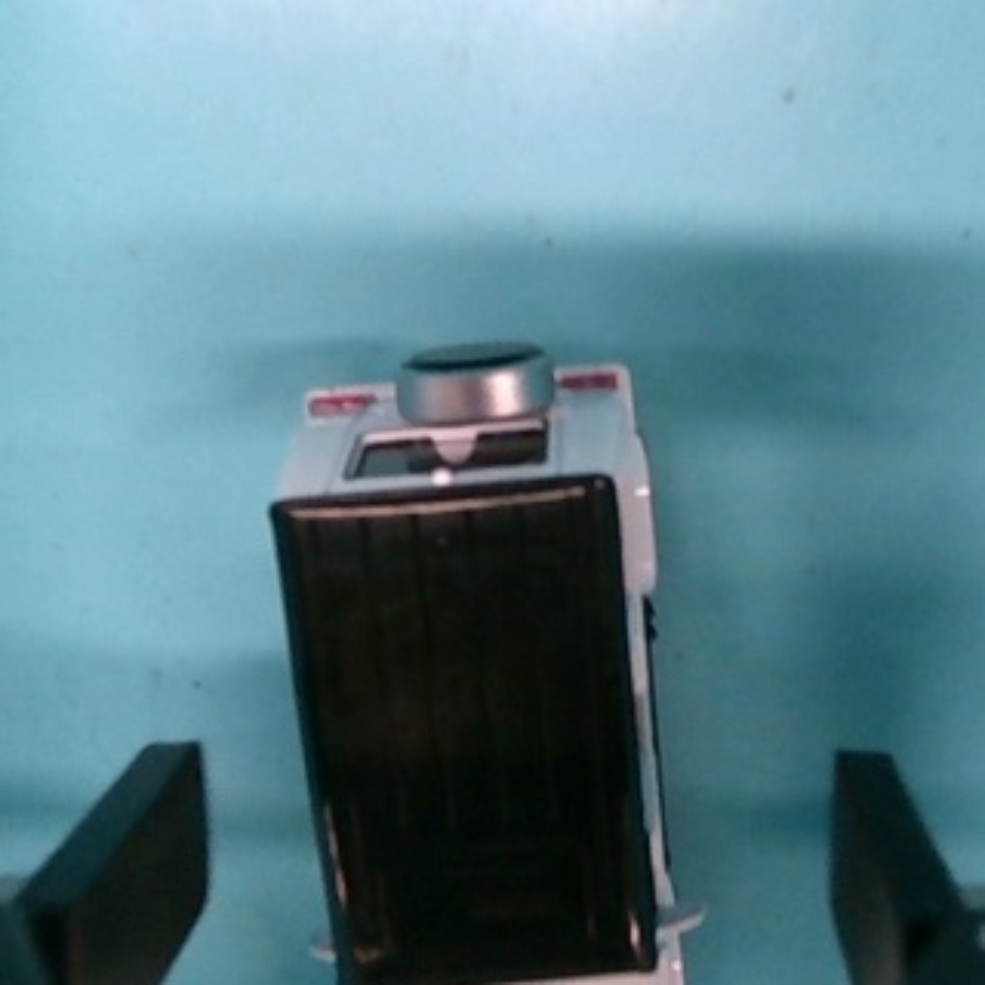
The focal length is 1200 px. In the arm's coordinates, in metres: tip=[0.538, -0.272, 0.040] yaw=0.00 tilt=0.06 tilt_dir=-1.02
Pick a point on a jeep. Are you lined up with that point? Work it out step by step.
Jeep: pixel (487, 724)
Where the gripper would land: (529, 792)
Gap right in the image ≈ -0.005 m
Gap up in the image ≈ 0.017 m
Image right, in the arm's axes = (cos(yaw), sin(yaw)) = (cos(0.00), sin(0.00)) = (1.000, 0.000)
Image up, in the arm's axes = (-sin(yaw), cos(yaw)) = (0.000, 1.000)
Move = gap right × image right + gap up × image up = -0.005 × (1.000, 0.000) + 0.017 × (0.000, 1.000) = (-0.005, 0.017) m
Target = tip + move = (0.538, -0.272) + (-0.005, 0.017) = (0.533, -0.255) m
Distance to move = √((-0.005)² + 0.017²) = 0.018 m
Lined up (within 0.02 m)? 0.018 < 0.02, so yes
